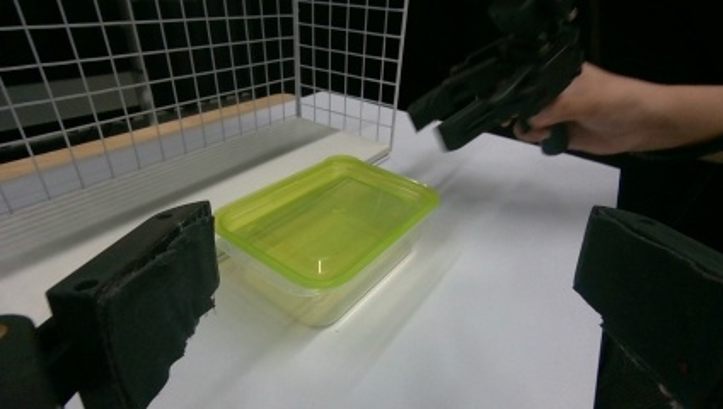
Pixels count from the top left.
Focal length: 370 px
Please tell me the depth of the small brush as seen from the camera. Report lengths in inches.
I'd need a view that shows the small brush, and this one doesn't.
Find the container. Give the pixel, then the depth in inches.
<329, 224>, 11 inches
